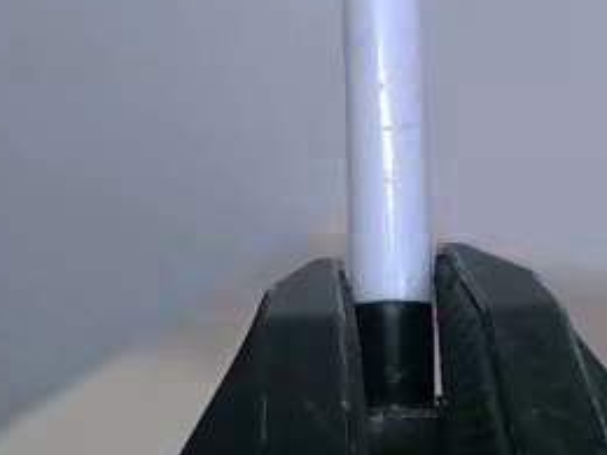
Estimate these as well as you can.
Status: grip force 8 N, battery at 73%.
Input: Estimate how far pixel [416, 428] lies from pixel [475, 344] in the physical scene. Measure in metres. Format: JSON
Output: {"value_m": 0.010}
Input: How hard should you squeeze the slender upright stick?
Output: Just firmly enough that it doesn't slip.
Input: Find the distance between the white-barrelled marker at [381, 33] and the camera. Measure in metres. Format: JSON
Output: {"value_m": 0.103}
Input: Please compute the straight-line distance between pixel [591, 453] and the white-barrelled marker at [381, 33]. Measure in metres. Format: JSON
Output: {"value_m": 0.055}
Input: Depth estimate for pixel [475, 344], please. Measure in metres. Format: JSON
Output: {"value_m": 0.076}
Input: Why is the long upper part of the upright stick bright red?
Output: It isn't red; it's white.
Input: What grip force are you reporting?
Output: 8 N.
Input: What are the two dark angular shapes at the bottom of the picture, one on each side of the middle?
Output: They are the jaws of your gripper.
